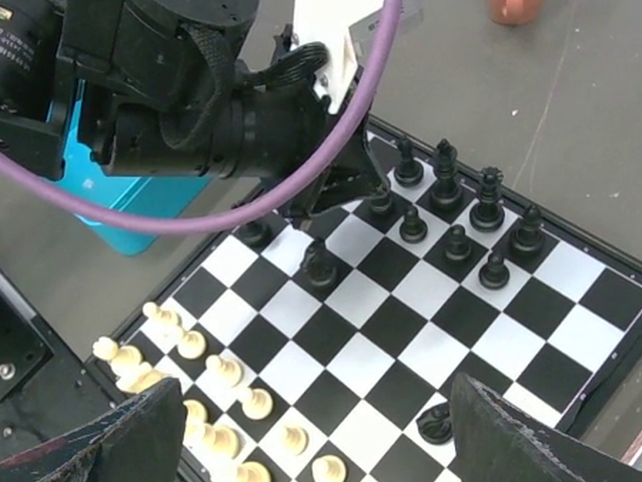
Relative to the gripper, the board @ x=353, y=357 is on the right.
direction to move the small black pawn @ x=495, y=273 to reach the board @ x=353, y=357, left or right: left
